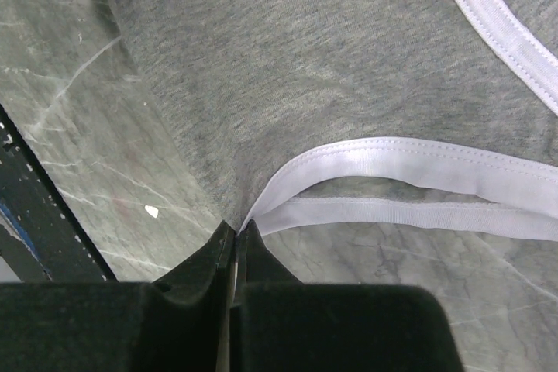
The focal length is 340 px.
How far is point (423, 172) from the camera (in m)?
0.139
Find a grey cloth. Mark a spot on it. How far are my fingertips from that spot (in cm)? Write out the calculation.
Where the fingertips would meet: at (238, 226), depth ~ 14.9 cm
Grey cloth: at (280, 77), depth ~ 14.0 cm
Forward = object depth - fingertip depth = 14.0 - 14.9 = -0.9 cm
Right of the fingertips ~ 1.8 cm
Down from the fingertips ~ -6.3 cm
Straight-line distance = sqrt(forward**2 + right**2 + down**2) = sqrt((-0.9)**2 + 1.8**2 + (-6.3)**2) = 6.6 cm
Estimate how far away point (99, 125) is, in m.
0.193
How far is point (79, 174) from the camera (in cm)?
21.9
